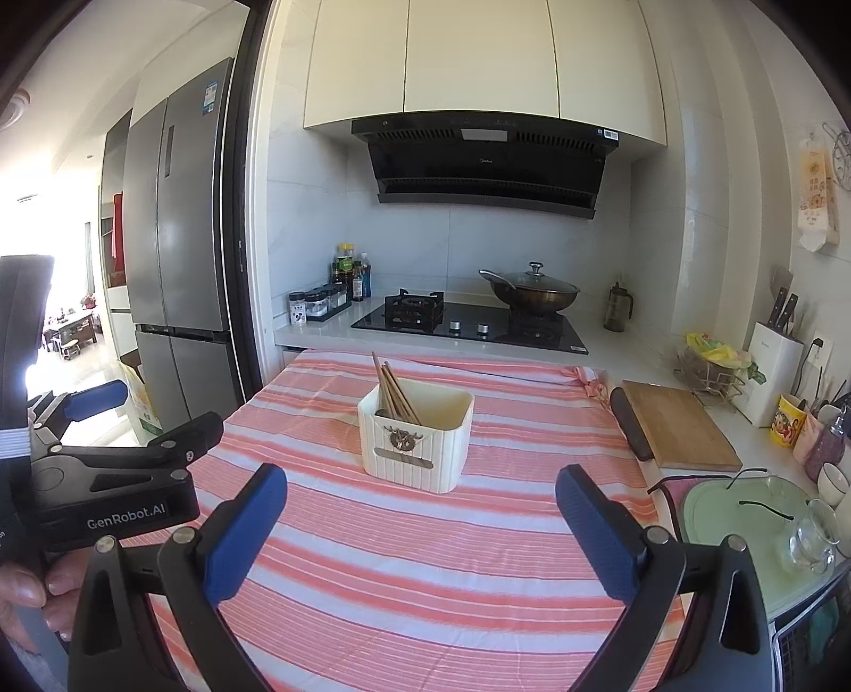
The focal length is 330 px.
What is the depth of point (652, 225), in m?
0.860
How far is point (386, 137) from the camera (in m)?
0.947
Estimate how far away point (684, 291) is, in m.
0.721
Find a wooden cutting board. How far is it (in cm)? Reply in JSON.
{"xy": [684, 438], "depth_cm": 46.1}
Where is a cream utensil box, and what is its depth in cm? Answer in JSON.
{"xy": [424, 457], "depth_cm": 46.3}
